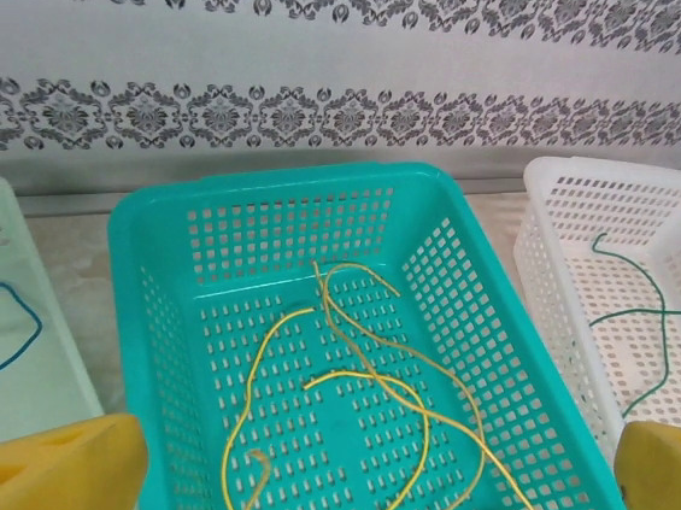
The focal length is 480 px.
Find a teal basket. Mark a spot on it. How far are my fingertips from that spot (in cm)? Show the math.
Where the fingertips would meet: pixel (381, 442), depth: about 9.4 cm
Teal basket: pixel (158, 217), depth: about 31.8 cm
Ahead = object depth - fingertip depth = 31.8 - 9.4 = 22.4 cm
Right of the fingertips: about -14.9 cm
Down from the fingertips: about -6.9 cm
Total distance = sqrt(ahead^2 + right^2 + down^2) = sqrt(22.4^2 + (-14.9)^2 + (-6.9)^2) = 27.8 cm
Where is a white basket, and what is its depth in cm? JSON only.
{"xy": [542, 181], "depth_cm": 45.2}
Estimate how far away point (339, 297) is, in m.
0.430
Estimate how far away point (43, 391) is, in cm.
33.1
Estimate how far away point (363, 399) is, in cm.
38.6
